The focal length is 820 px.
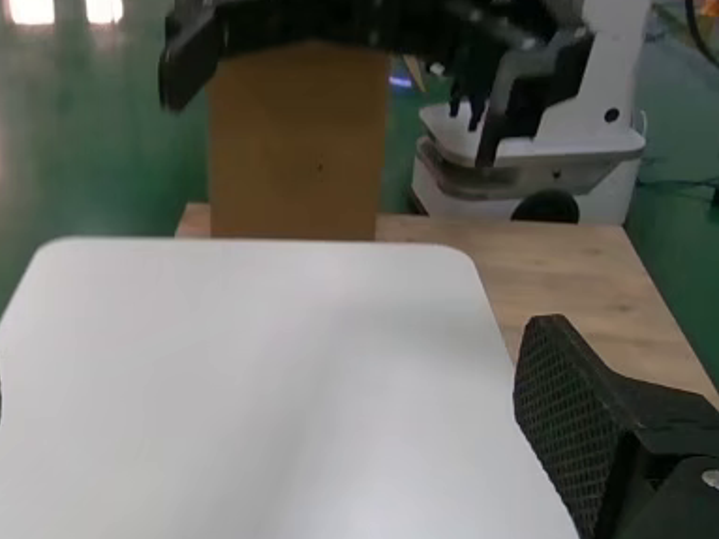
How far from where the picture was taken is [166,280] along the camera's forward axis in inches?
38.48

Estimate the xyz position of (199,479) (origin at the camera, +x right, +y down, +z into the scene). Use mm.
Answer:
(-146, 193, 729)

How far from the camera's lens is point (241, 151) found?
4.645 ft

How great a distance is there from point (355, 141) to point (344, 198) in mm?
110

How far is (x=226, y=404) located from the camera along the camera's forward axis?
2.688ft

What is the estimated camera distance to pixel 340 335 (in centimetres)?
95.6

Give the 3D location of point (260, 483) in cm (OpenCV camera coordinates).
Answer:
(-9.2, 19.7, 74.3)

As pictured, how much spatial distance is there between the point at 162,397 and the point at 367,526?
24.1 centimetres

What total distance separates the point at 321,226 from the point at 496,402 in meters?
0.676

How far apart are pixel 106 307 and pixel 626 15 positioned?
1.474 meters

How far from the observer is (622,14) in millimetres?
1945

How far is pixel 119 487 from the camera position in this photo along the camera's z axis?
0.699m

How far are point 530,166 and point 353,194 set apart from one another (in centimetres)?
77.5

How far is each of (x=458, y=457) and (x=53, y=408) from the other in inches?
15.82

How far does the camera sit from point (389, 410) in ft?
2.838

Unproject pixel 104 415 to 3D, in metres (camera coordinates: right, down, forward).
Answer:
(-0.249, 0.144, 0.768)

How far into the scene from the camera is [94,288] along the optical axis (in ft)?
3.077

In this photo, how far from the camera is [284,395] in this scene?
0.849 meters
